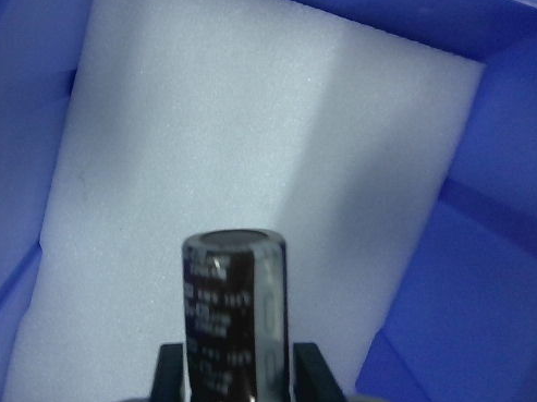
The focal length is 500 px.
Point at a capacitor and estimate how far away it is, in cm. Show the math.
Location: (235, 295)
Opposite edges: (186, 330), (287, 327)
Span in pixels = √((287 − 186)² + (330 − 327)²) = 101 px
Actual span ≈ 2.9 cm
Distance = focal length × actual span ÷ span in pixels = 500 × 2.9 ÷ 101 = 14.4 cm
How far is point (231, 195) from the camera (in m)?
0.24
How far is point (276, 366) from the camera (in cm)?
14.2
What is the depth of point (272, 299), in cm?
14.1
